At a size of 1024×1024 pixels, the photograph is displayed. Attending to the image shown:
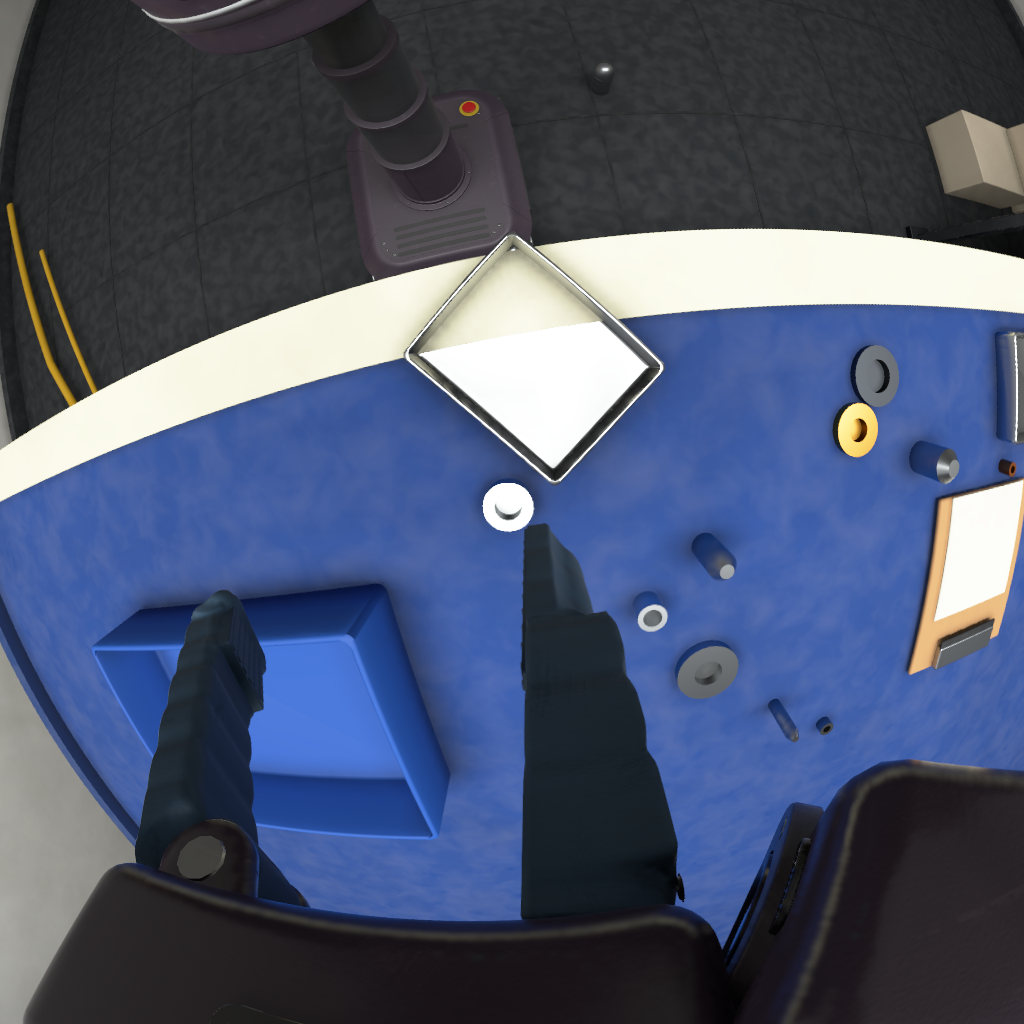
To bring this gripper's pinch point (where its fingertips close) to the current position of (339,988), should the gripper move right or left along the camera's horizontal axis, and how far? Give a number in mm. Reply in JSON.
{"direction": "left", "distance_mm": 26}

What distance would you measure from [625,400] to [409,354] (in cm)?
17.4

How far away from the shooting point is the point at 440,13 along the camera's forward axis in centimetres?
92.5

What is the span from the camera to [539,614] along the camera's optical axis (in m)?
0.120

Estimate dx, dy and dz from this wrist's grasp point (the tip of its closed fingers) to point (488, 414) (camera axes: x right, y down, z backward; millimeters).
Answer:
(-26, -102, -202)

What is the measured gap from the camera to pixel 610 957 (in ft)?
0.114

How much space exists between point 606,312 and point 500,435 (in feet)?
0.408

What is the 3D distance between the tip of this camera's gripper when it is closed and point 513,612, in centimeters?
27.0

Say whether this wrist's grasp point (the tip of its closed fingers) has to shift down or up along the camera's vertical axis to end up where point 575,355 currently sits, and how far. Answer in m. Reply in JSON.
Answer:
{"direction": "up", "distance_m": 0.149}

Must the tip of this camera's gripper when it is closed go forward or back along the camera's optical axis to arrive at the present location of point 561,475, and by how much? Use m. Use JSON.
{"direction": "forward", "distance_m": 0.185}

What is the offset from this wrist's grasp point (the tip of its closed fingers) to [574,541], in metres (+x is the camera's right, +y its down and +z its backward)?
(0.049, 0.004, -0.237)

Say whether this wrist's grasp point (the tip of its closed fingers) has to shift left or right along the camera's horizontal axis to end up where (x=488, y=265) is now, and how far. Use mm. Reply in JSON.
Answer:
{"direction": "left", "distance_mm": 25}

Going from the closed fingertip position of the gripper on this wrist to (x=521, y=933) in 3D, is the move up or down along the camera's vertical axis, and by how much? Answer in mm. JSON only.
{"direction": "down", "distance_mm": 25}

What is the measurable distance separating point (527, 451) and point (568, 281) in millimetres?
141

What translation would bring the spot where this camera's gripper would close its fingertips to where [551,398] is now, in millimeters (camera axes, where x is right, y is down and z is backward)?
(25, -115, -197)

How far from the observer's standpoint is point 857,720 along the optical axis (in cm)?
49.1

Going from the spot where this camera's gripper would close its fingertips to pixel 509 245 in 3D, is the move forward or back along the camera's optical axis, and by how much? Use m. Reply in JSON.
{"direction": "forward", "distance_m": 0.153}

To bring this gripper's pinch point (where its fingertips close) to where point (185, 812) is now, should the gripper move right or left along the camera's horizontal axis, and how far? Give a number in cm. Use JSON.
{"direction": "left", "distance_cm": 7.5}

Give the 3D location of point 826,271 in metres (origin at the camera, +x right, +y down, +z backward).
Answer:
(0.285, -0.218, -0.338)

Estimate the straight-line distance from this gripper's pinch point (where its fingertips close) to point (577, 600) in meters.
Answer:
0.051
